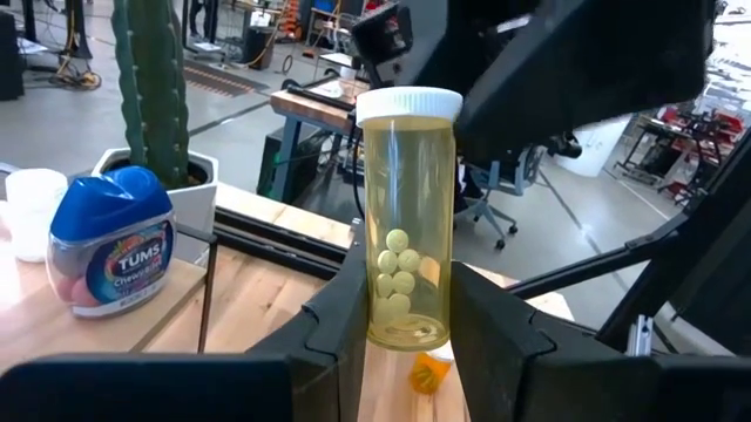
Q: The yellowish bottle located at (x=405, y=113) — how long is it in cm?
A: 6.6
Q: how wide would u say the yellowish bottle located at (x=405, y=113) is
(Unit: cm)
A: 2.3
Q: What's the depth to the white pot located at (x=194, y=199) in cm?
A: 44.3
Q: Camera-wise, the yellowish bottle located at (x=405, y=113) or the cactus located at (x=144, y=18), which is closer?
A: yellowish bottle
